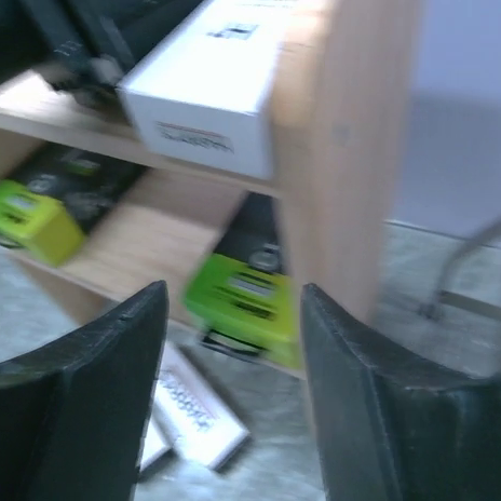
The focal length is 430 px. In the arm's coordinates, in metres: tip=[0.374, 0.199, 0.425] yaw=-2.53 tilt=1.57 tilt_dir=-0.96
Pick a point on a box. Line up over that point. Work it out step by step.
Box: at (42, 210)
Spot straight below the gripper: (307, 496)
Error right in the picture ≈ -0.227 m
Error up in the picture ≈ 0.208 m
Picture right, in the arm's axes = (cos(yaw), sin(yaw)) = (cos(-2.53), sin(-2.53)) = (-0.819, -0.574)
Picture up, in the arm's axes = (-sin(yaw), cos(yaw)) = (0.574, -0.819)
Move = error right * picture right + error up * picture up = -0.227 * (-0.819, -0.574) + 0.208 * (0.574, -0.819) = (0.305, -0.040) m
Target = tip + move = (0.374, 0.199) + (0.305, -0.040) = (0.679, 0.159) m
Length of the move = sqrt(0.305^2 + (-0.040)^2) = 0.308 m
Lined up to begin with (within 0.02 m)? 0.308 >= 0.02, so no
